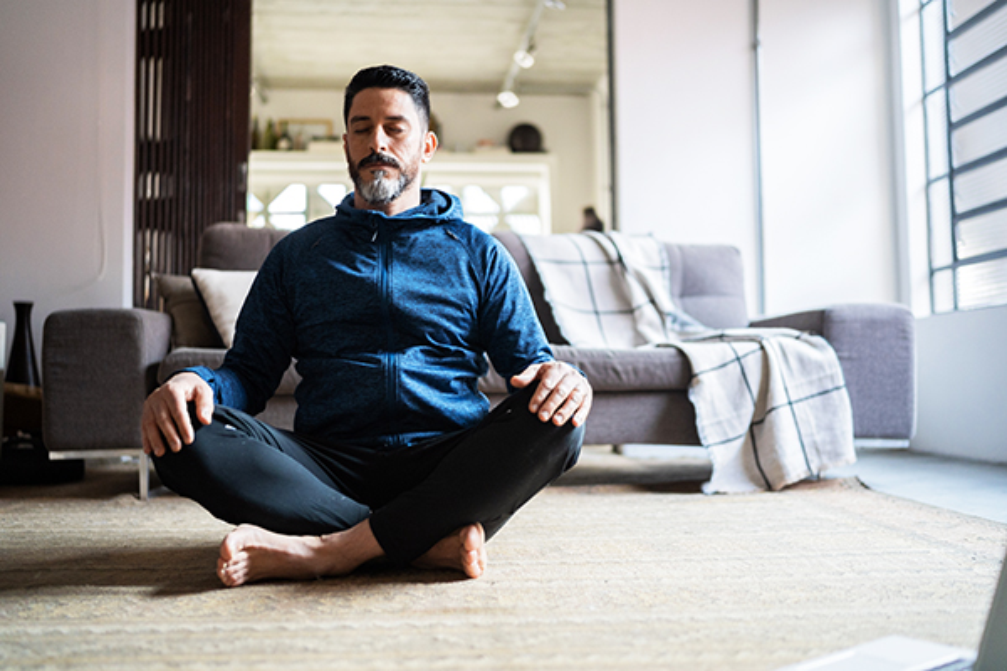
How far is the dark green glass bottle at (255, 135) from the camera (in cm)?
754.9
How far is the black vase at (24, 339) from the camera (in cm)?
321.1
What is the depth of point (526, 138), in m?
8.023
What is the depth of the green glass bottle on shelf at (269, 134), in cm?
758.6
